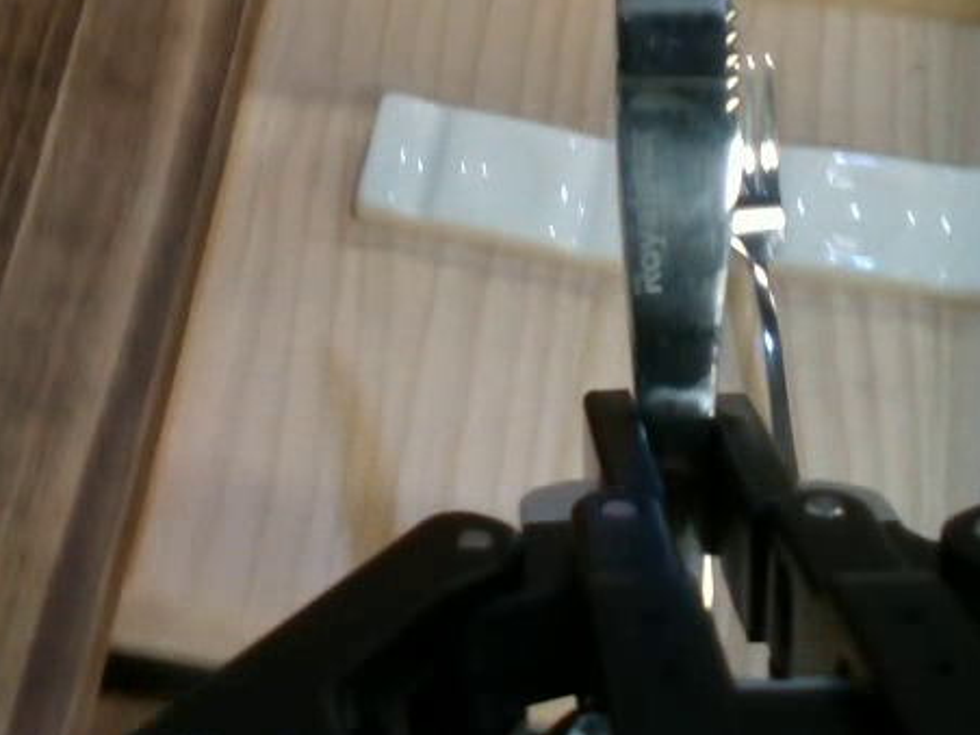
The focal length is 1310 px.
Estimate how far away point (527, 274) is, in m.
0.47
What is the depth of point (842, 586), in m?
0.12
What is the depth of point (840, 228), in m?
0.46
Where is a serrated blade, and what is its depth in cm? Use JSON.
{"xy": [677, 68], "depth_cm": 15.5}
